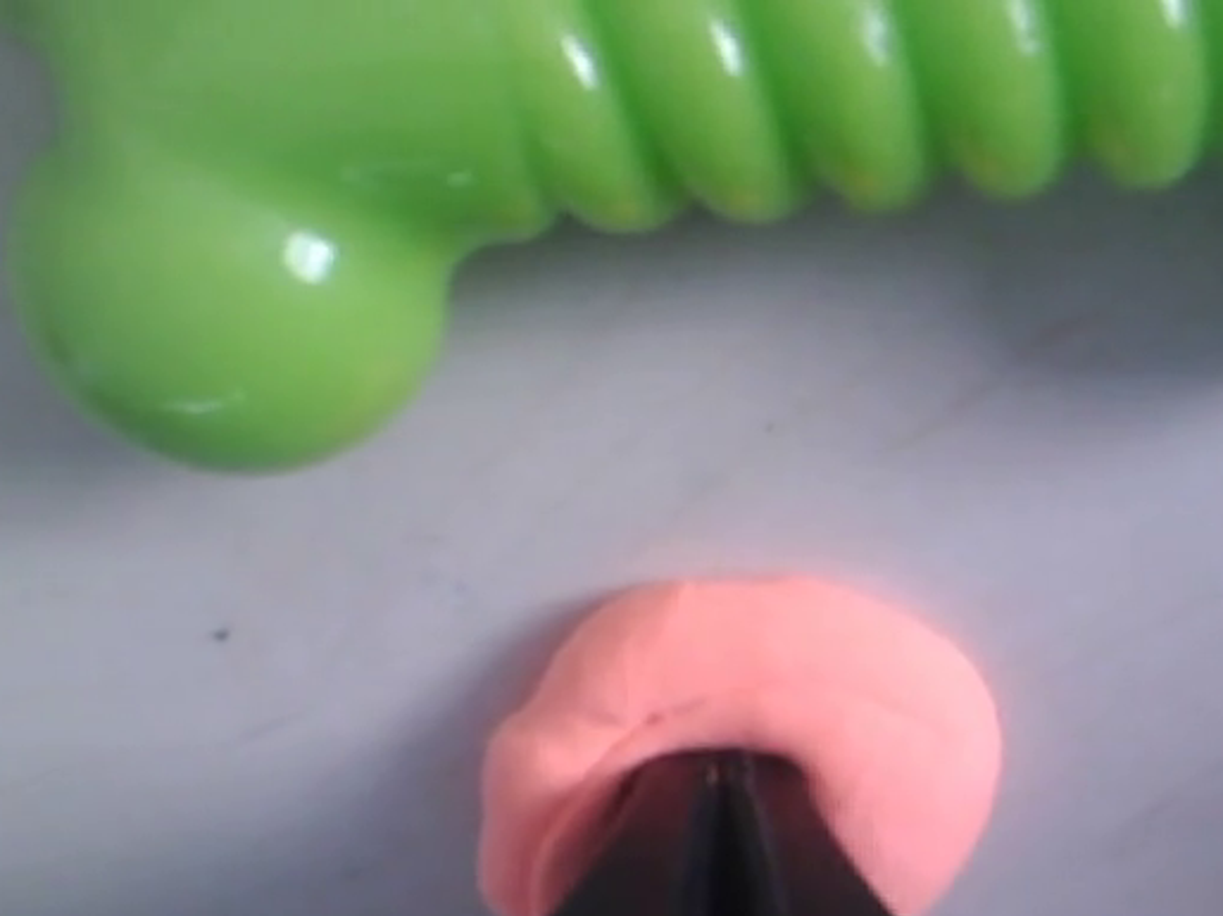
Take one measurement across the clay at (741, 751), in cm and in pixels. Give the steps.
Actual span ≈ 4.7 cm
Edges: (483, 758), (1002, 745)
Apparent span = √((1002 - 483)² + (758 - 745)²) = 519 px
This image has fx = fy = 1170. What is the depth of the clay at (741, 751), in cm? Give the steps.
Depth = focal length · actual span / apparent span = 1170 · 4.7 / 519 = 10.6 cm
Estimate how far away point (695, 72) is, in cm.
6.5
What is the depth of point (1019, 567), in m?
0.10
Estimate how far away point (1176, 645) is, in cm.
10.7
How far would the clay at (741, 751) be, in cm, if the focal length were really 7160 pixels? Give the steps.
Depth = focal length · actual span / apparent span = 7160 · 4.7 / 519 = 64.8 cm
